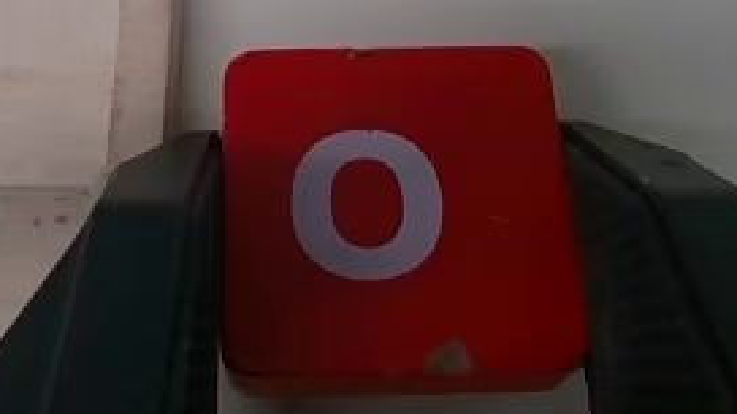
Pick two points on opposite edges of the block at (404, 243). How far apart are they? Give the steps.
Real size ≈ 2.9 cm
Opposite edges: (402, 48), (407, 389)
Size in pixels = √((407 − 402)² + (389 − 48)²) = 341 px
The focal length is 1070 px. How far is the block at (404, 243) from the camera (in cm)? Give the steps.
Depth = focal length × real size / size in pixels = 1070 × 2.9 / 341 = 9.1 cm
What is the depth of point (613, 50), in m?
0.112
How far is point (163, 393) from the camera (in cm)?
6.3
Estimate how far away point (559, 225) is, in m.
0.090
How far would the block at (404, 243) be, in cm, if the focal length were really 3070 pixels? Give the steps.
Depth = focal length × real size / size in pixels = 3070 × 2.9 / 341 = 26.1 cm
